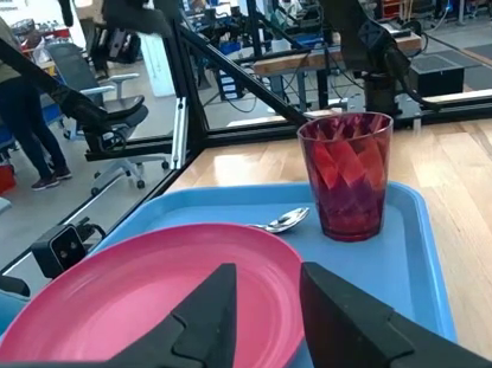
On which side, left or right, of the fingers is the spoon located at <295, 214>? right
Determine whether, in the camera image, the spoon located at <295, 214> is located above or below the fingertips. above
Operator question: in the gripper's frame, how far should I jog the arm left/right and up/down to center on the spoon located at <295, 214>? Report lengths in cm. right 5.4 cm, then down 10.0 cm
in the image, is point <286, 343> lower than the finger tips yes
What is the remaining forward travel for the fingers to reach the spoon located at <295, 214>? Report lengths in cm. about 31.6 cm
